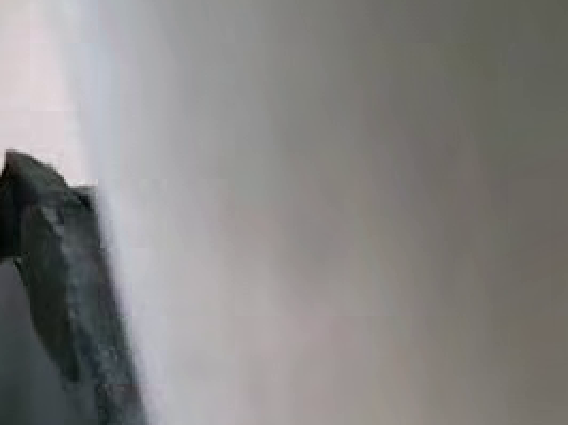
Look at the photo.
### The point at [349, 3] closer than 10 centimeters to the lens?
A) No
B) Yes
B)

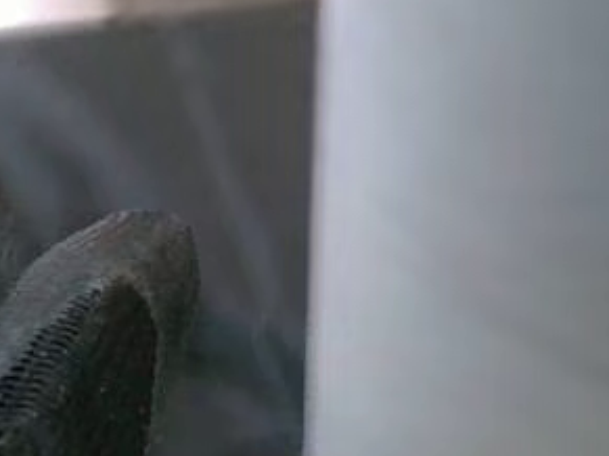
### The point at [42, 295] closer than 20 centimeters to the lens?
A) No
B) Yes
B)

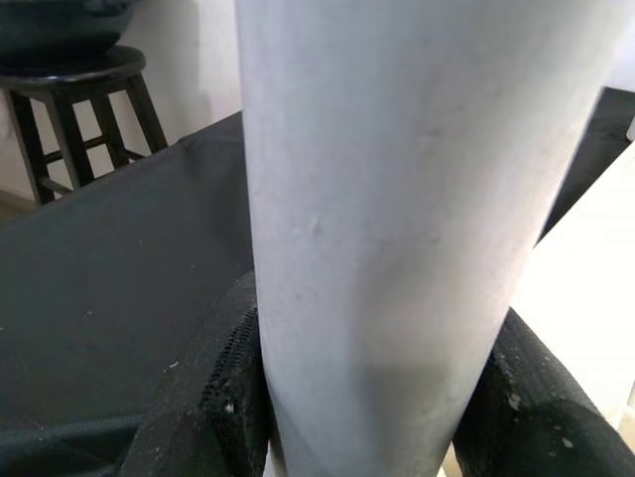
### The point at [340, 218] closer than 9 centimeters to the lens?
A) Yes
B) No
A)

